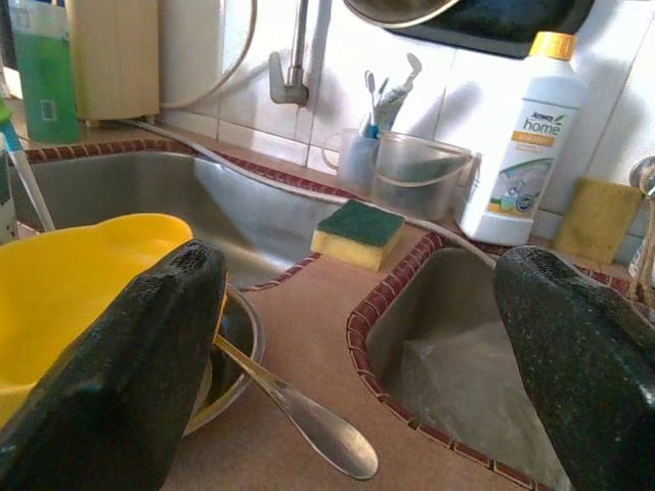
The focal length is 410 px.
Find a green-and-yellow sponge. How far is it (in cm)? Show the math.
Pixel: (360, 234)
Edge pixels: (321, 221), (394, 246)
Apparent span = sqrt((394 - 321)^2 + (246 - 221)^2) = 77 px
Actual span ≈ 7.2 cm
Distance from the camera = focal length * actual span / apparent span = 410 * 7.2 / 77 = 38.3 cm
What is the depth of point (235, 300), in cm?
23.8
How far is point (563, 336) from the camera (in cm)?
7.2
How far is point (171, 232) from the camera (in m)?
0.243
